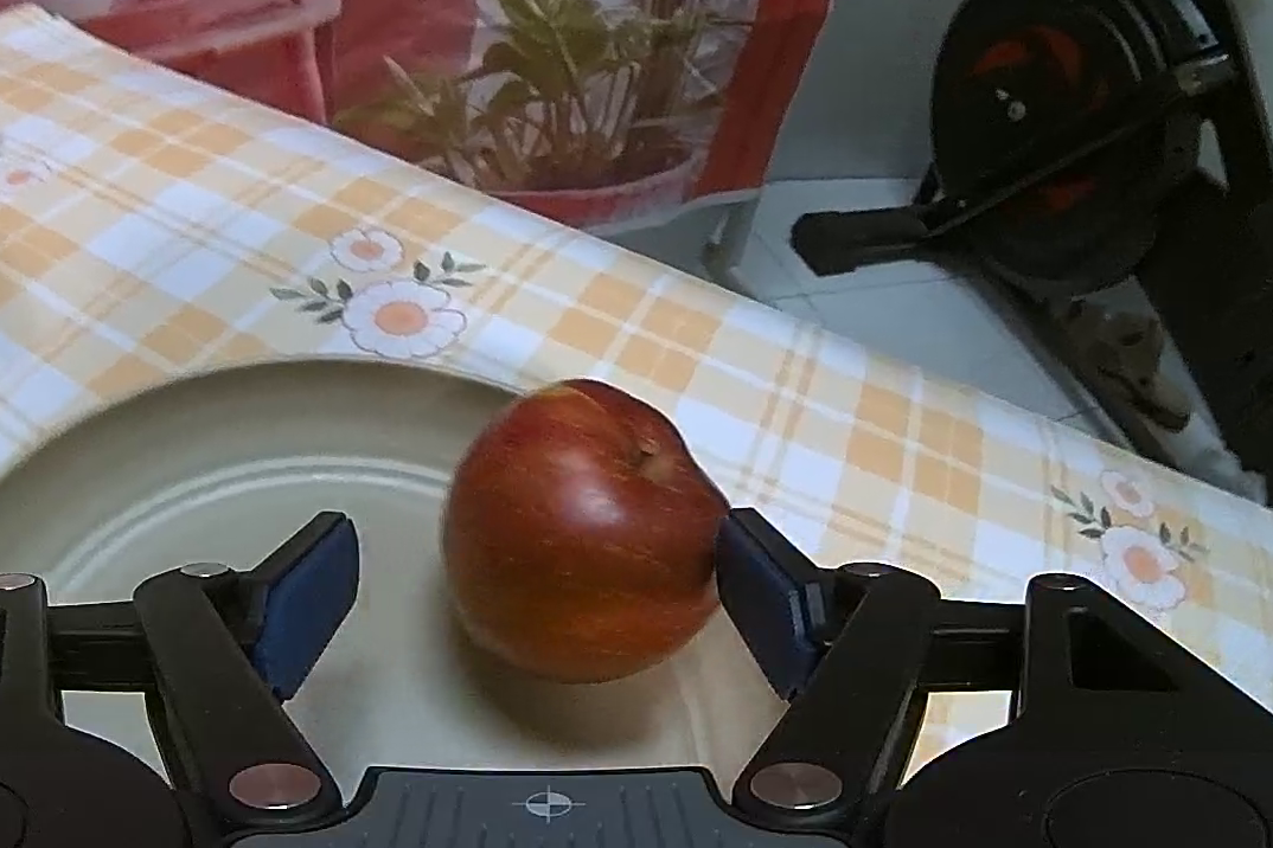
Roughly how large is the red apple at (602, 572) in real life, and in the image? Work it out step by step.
Actual span ≈ 5.5 cm
Endpoints: (493, 419), (664, 660)
Span in pixels = sqrt((664 - 493)^2 + (660 - 419)^2) = 296 px
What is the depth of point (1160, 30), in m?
0.82
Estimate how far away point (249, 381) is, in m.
0.22
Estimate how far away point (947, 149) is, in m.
1.23
